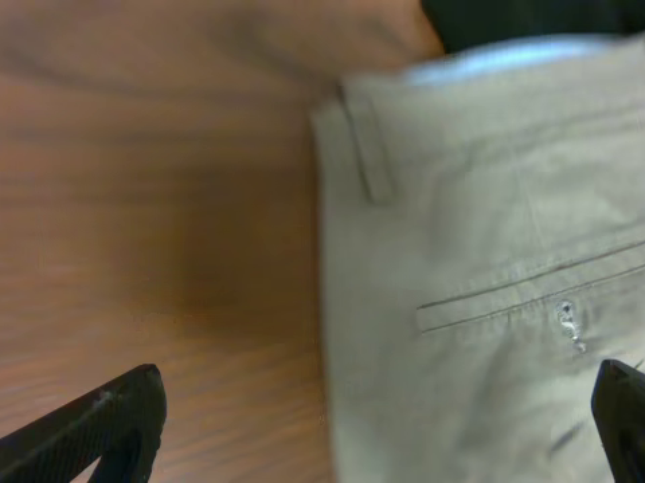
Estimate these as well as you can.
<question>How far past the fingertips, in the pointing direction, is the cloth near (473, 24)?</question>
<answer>203 mm.</answer>
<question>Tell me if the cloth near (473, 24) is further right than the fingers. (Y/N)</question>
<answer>Y.</answer>
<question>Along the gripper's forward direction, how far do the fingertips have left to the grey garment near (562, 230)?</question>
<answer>119 mm.</answer>
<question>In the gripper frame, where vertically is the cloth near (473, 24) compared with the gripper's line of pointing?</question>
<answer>Up: 80 mm.</answer>
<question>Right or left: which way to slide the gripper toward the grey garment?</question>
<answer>Right.</answer>
